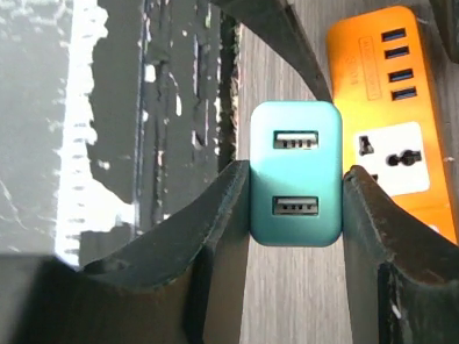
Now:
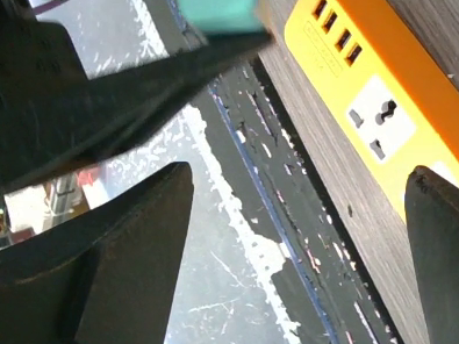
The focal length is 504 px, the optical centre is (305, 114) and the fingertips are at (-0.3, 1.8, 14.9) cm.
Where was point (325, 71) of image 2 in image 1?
[359, 85]
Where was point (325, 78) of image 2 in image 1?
[355, 93]
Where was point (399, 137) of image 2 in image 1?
[403, 187]
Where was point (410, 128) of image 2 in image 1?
[422, 185]
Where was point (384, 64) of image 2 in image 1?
[431, 120]
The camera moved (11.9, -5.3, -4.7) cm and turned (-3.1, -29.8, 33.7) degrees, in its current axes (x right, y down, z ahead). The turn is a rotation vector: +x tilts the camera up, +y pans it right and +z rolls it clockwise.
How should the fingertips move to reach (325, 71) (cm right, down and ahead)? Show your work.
Match in image 1: (359, 85)
Lens distortion: small
Corrected for the turn = (359, 85) rotated by (3.1, 29.8, -33.7) degrees = (609, -68)
Shift in x = 609 − 325 = 284 px
Pixels from centre = 609 − 305 = 304 px
Depth = (focal length × move right − pixels from centre × move ahead) / shift = (504 × 11.9 − 304 × (-4.7)) / 284 = (5997.6 − (-1428.8)) / 284 = 7426.4 / 284 = 26.1 cm
Right of the camera = (x − centre x) × depth / focal length = (325 − 305) × 26.1 / 504 = 1.0 cm
Down from the camera = (y − centre y) × depth / focal length = (71 − 114) × 26.1 / 504 = -2.2 cm
Offset = (right, down, depth) − fingertips = (1.0, -2.2, 26.1) − (-0.3, 1.8, 14.9) = (1.3, -4.0, 11.2) cm
If I closed now, would that point be between the fingertips? no
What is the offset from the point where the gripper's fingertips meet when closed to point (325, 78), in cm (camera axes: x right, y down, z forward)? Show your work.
Match in image 1: (355, 93)
Lens distortion: small
Corrected for the turn = (355, 93) rotated by (3.1, 29.8, -33.7) degrees = (610, -57)
Shift in x = 610 − 325 = 285 px
Pixels from centre = 610 − 305 = 305 px
Depth = (focal length × move right − pixels from centre × move ahead) / shift = (504 × 11.9 − 305 × (-4.7)) / 285 = (5997.6 − (-1433.5)) / 285 = 7431.1 / 285 = 26.1 cm
Right of the camera = (x − centre x) × depth / focal length = (325 − 305) × 26.1 / 504 = 1.0 cm
Down from the camera = (y − centre y) × depth / focal length = (78 − 114) × 26.1 / 504 = -1.9 cm
Offset = (right, down, depth) − fingertips = (1.0, -1.9, 26.1) − (-0.3, 1.8, 14.9) = (1.3, -3.7, 11.2) cm
If I closed now, would that point be between the fingertips? no
